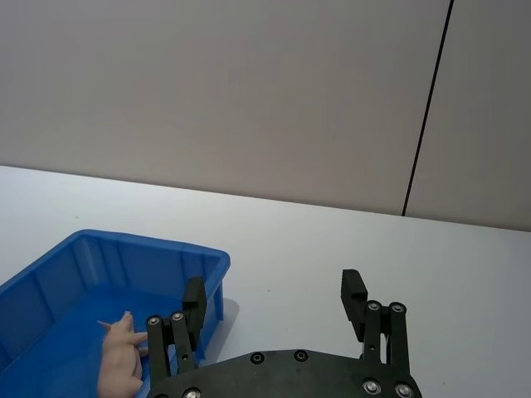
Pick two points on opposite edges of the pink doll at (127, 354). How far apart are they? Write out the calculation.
True size ≈ 3.2 cm
Opposite edges: (102, 353), (142, 356)
Apparent size = sqrt((142 - 102)^2 + (356 - 353)^2) = 40 px
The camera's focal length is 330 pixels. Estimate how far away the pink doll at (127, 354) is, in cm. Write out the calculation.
Depth = focal length * true size / apparent size = 330 * 3.2 / 40 = 26.4 cm
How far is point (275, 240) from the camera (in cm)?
46.3
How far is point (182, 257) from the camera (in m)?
0.33
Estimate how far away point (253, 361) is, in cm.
10.4
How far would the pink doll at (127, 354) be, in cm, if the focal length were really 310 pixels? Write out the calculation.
Depth = focal length * true size / apparent size = 310 * 3.2 / 40 = 24.8 cm
